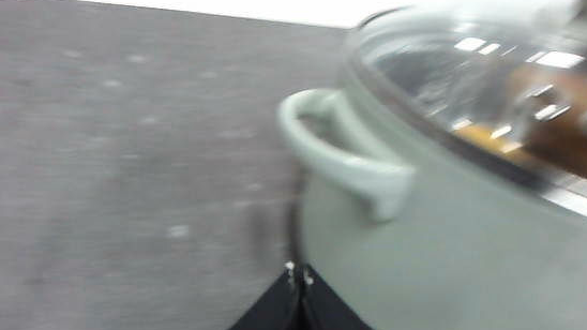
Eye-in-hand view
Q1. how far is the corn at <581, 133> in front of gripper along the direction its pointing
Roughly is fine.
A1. 2in from the fingertips.

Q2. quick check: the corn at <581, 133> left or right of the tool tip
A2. Easy: right.

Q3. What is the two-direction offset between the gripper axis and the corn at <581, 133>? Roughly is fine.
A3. It's 4in to the right and 1in up in the gripper's frame.

